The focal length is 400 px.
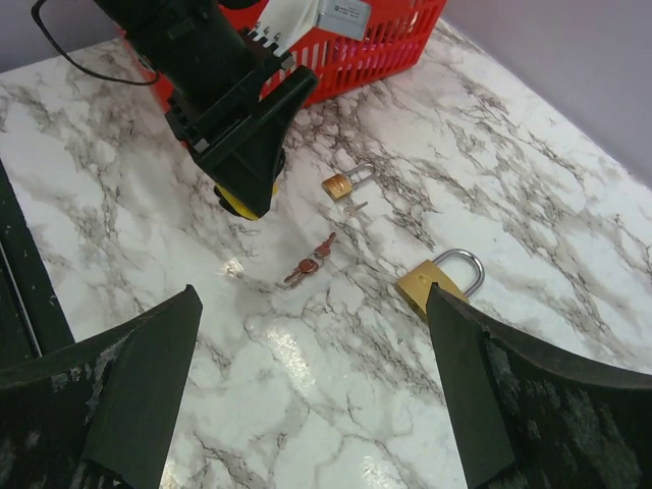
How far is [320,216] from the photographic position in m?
0.484

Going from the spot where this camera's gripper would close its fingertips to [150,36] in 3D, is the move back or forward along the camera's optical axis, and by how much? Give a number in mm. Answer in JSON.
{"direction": "forward", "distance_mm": 79}

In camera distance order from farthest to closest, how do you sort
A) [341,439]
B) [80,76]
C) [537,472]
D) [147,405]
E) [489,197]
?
[80,76], [489,197], [341,439], [147,405], [537,472]

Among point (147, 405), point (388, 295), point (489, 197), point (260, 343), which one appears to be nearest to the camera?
point (147, 405)

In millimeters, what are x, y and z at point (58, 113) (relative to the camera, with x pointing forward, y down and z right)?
(532, -179, -363)

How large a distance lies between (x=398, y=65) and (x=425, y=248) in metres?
0.299

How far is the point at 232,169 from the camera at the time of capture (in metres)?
0.294

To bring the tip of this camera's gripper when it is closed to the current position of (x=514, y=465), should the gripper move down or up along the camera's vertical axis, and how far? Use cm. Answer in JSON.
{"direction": "down", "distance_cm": 2.5}

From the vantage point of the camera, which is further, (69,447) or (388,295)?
(388,295)

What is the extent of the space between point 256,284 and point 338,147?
0.729 feet

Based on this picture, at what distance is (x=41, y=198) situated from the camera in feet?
1.536

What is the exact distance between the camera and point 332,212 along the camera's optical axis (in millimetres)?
487

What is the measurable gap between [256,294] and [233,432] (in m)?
0.136

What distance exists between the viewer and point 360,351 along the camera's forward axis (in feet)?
1.342

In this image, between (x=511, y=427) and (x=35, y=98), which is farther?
(x=35, y=98)

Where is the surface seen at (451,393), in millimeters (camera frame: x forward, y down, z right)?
(122, 45, 38)

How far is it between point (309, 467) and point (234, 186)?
0.254 meters

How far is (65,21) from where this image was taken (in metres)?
0.583

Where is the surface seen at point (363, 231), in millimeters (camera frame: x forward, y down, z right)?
(478, -18, 41)

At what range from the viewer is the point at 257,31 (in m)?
0.283

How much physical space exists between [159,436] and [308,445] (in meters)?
0.283

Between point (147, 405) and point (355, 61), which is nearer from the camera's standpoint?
point (147, 405)

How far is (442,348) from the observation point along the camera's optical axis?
0.130 m

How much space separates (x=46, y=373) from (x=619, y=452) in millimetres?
98

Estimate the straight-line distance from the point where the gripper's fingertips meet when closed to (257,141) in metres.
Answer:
0.175

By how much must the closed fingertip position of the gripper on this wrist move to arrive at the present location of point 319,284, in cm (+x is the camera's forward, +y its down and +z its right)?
(29.3, 2.2, -0.4)

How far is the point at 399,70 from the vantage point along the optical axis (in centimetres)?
61.1
